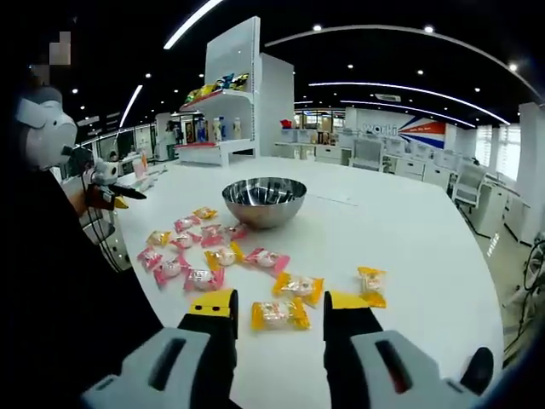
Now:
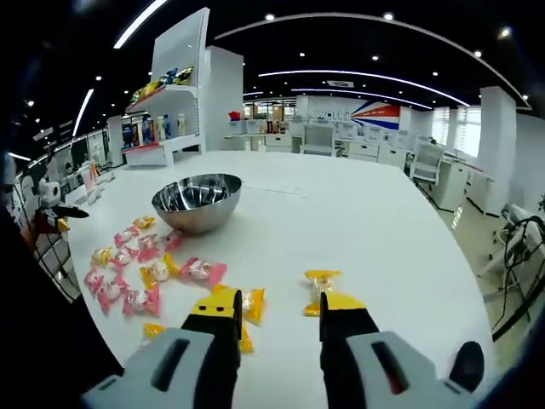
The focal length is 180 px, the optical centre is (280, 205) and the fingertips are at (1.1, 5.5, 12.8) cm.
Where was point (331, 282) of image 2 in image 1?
[378, 279]
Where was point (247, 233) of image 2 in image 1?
[307, 233]
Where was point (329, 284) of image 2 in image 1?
[376, 280]
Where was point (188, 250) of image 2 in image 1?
[253, 241]
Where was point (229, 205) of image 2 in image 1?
[293, 207]
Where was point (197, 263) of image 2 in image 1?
[263, 253]
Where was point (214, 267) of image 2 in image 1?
[279, 258]
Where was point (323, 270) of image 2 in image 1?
[372, 268]
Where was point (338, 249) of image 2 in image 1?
[385, 253]
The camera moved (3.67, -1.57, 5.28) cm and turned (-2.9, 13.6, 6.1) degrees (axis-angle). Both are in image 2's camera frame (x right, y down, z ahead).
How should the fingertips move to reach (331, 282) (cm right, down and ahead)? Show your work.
Same point in image 1: (378, 279)
Lens distortion: too large to triangulate
Estimated depth ≈ 22.8 cm
Right of the camera ≈ 7.2 cm
Down from the camera ≈ 10.7 cm
From the fingertips = (right, down, depth) - fingertips = (7.2, 10.7, 22.8) - (1.1, 5.5, 12.8) = (6.1, 5.2, 10.0) cm
Between the fingers? no
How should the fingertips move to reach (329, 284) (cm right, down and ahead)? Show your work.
Same point in image 1: (376, 280)
Lens distortion: too large to triangulate
Estimated depth ≈ 22.5 cm
Right of the camera ≈ 6.7 cm
Down from the camera ≈ 10.8 cm
From the fingertips = (right, down, depth) - fingertips = (6.7, 10.8, 22.5) - (1.1, 5.5, 12.8) = (5.6, 5.3, 9.7) cm
Between the fingers? no
